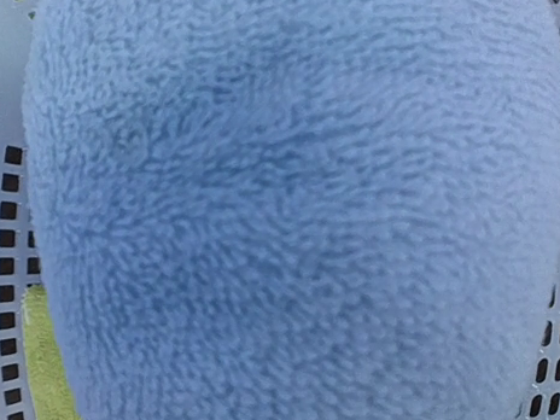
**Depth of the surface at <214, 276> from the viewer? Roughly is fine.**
The surface at <214, 276> sits about 5cm away.

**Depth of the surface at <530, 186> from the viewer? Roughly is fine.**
The surface at <530, 186> sits about 5cm away.

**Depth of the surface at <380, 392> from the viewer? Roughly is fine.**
The surface at <380, 392> sits about 5cm away.

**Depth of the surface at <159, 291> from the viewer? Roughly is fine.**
The surface at <159, 291> sits about 5cm away.

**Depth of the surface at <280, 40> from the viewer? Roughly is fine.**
The surface at <280, 40> sits about 5cm away.

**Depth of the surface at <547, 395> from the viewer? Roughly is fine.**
The surface at <547, 395> sits about 14cm away.

